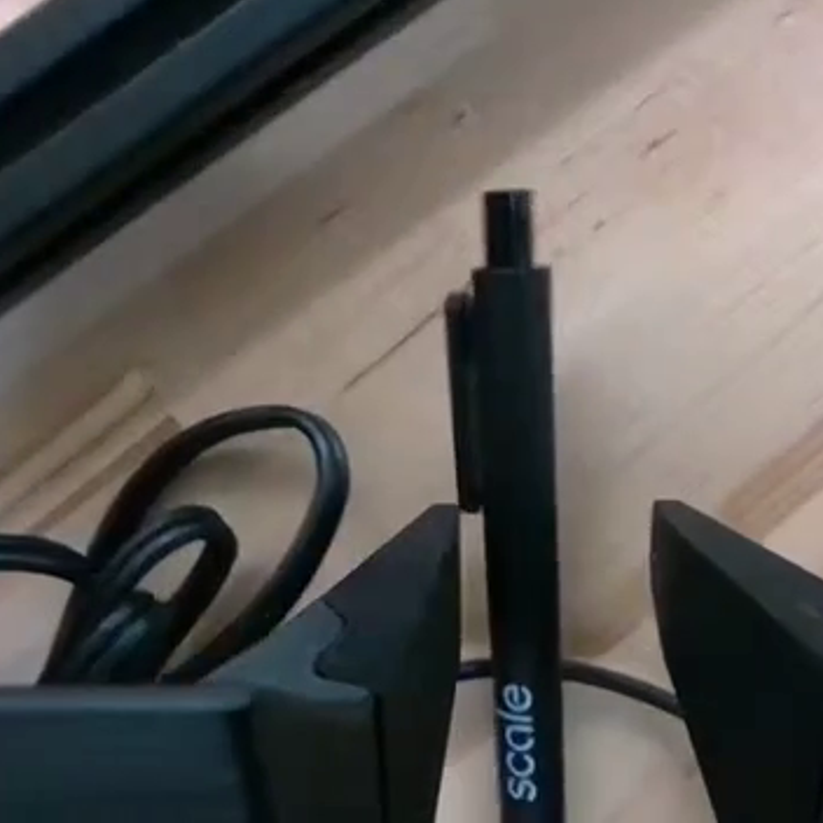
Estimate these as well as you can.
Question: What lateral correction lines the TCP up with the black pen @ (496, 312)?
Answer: Left: 0.4 inches

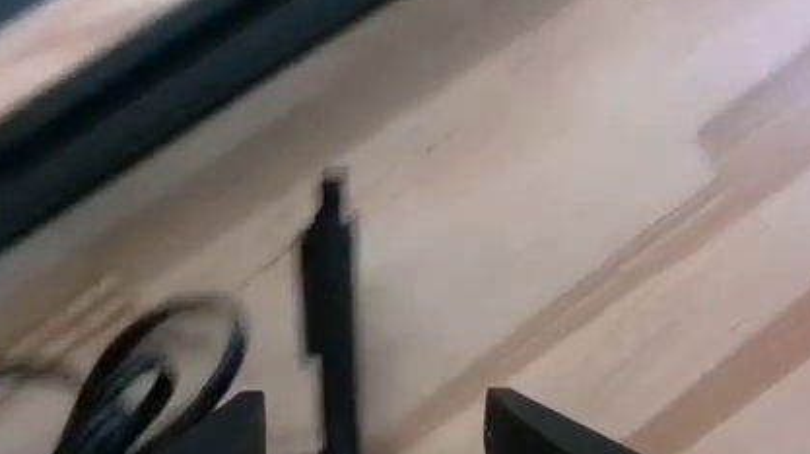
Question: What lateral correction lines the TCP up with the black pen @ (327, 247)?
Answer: Left: 0.4 inches

